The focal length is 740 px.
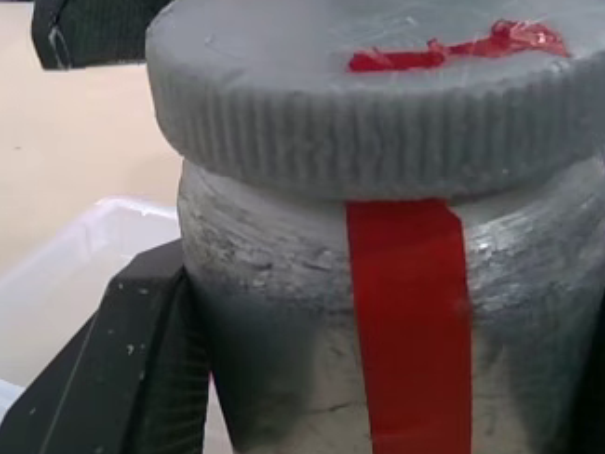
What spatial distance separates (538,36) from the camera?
63 millimetres

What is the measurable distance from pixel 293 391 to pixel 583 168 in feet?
0.114

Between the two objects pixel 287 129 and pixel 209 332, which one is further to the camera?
pixel 209 332

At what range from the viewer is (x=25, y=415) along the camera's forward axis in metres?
0.067

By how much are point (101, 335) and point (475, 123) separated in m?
0.042

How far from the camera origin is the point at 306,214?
0.064 metres

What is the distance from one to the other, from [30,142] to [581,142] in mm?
426

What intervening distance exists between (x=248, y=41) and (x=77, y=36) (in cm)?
4.0

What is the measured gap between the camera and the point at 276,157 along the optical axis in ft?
0.200

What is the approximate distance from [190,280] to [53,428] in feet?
0.072

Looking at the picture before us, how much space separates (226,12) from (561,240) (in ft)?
0.135

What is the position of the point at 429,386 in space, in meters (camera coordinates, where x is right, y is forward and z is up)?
(0.012, 0.067, -0.014)

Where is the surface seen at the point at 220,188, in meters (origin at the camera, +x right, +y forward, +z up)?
(-0.008, 0.069, 0.004)

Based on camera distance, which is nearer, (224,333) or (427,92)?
(427,92)

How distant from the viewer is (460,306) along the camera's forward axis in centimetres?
6.3

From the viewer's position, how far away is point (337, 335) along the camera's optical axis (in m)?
0.066

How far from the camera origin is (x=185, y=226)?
0.077 metres

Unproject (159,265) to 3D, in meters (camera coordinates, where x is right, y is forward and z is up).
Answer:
(-0.016, 0.084, -0.004)

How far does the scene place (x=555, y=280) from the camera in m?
0.066

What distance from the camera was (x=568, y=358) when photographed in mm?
72
